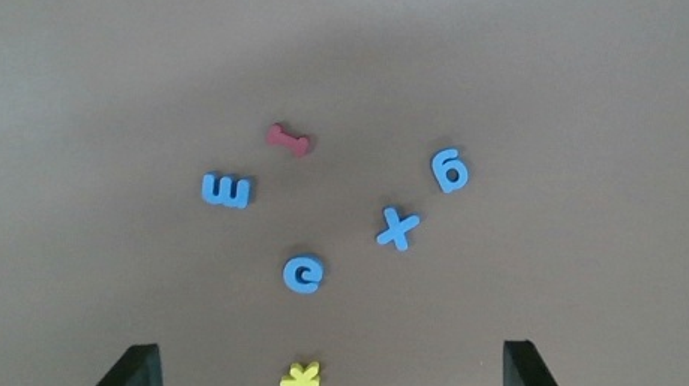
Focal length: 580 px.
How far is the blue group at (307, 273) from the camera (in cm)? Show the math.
Real size ≈ 3.3 cm
Opposite edges: (283, 273), (324, 273)
Apparent size = 324 - 283 = 41 px
Distance = focal length * real size / apparent size = 580 * 3.3 / 41 = 46.7 cm
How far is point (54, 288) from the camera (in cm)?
48.7
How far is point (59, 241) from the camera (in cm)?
47.7
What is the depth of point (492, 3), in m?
0.424
